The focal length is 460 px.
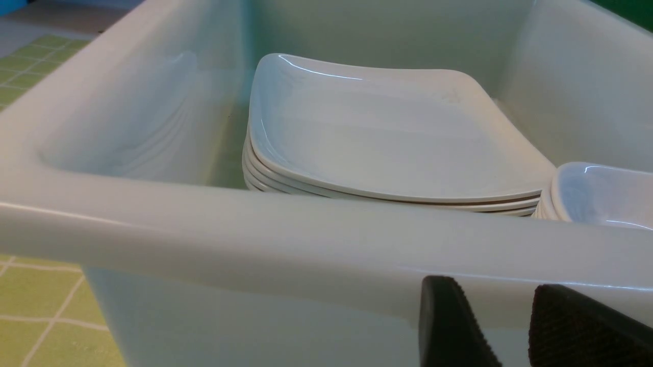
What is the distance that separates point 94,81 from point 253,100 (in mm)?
189

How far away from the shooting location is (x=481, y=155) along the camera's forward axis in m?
0.384

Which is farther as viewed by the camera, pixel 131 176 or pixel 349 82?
pixel 349 82

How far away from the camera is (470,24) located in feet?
1.807

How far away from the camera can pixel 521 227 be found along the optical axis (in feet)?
0.443

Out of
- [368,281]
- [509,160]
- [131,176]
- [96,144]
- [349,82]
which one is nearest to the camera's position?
[368,281]

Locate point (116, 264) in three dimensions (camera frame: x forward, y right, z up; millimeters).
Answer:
(128, -58, -21)

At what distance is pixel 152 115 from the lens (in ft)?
0.779

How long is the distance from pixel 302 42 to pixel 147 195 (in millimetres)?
450

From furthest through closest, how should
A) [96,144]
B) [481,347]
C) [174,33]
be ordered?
1. [174,33]
2. [96,144]
3. [481,347]

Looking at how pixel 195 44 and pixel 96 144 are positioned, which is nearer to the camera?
pixel 96 144

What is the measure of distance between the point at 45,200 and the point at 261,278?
6.3 cm

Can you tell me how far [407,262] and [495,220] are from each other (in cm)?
3.4

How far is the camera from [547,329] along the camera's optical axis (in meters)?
0.107

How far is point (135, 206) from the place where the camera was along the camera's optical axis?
0.129 metres

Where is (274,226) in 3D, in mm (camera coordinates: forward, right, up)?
(128, -15, -10)

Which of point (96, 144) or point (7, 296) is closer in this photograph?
point (96, 144)

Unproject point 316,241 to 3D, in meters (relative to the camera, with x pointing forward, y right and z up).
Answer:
(0.124, -0.003, -0.014)

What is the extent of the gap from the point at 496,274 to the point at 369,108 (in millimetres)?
335

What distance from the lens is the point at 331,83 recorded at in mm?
471

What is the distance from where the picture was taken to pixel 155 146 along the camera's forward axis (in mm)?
243

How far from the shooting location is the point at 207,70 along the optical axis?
35.5 centimetres

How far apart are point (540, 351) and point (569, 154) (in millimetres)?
387
